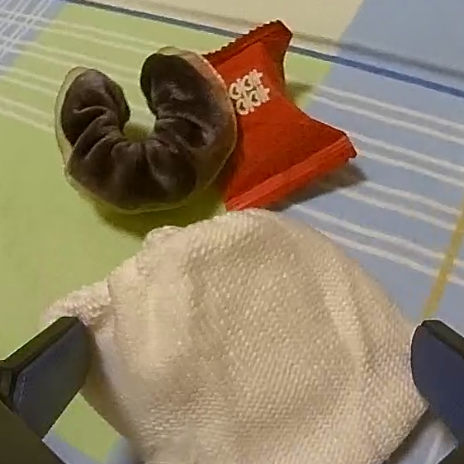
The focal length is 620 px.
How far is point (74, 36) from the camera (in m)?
0.282
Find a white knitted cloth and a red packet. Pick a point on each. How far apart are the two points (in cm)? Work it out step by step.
White knitted cloth: pixel (250, 365), depth ~ 12.7 cm
Red packet: pixel (286, 149), depth ~ 20.4 cm
Offset across the image ~ 5.1 cm
Depth offset = 20.4 - 12.7 = 7.7 cm
Total distance = sqrt(offset across the image**2 + depth offset**2) = sqrt(5.1**2 + 7.7**2) = 9.2 cm
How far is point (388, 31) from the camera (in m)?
0.247
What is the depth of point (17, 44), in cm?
28.7
